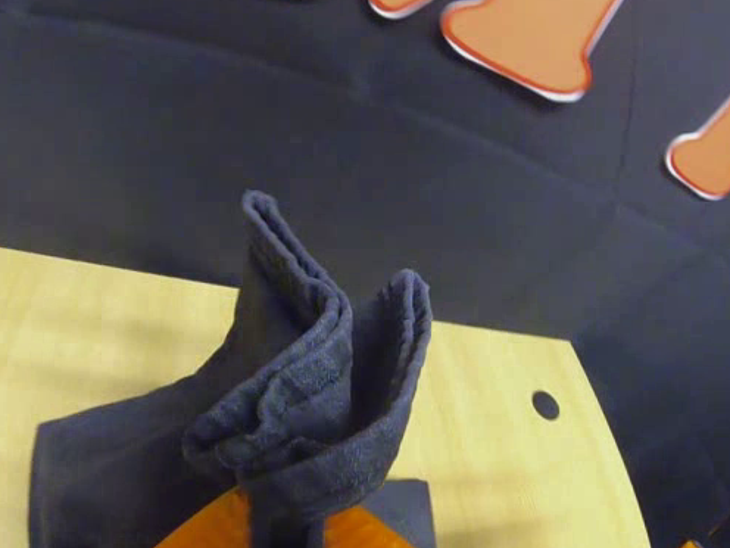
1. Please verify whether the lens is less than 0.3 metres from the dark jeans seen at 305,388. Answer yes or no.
yes
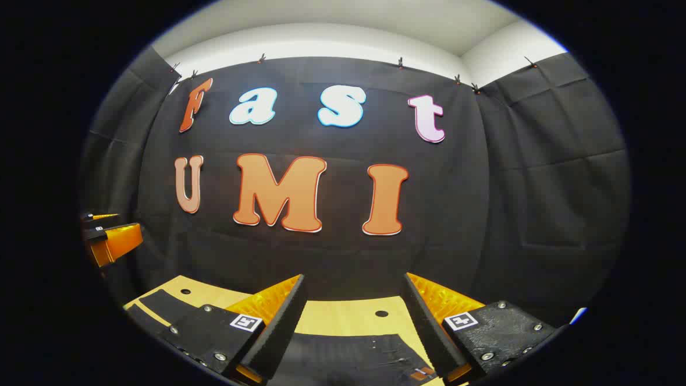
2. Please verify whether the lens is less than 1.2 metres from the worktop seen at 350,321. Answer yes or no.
yes
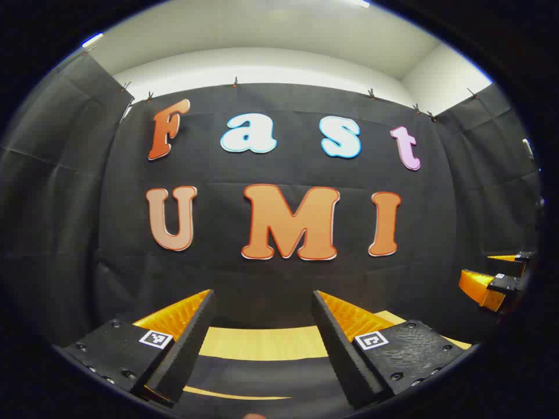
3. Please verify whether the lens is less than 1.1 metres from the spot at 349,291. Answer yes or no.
yes
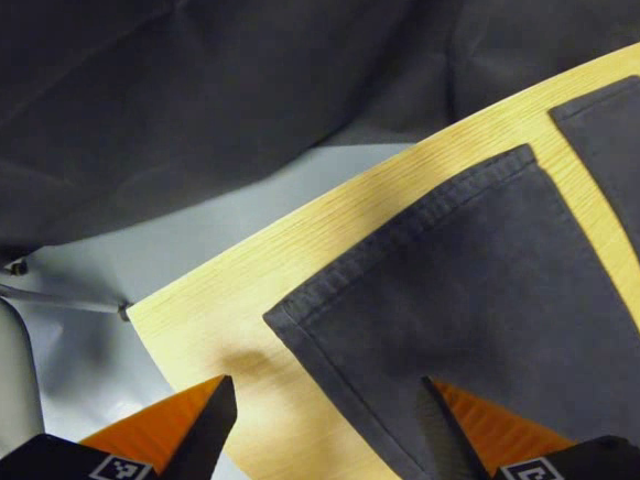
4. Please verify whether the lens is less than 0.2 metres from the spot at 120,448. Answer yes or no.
yes
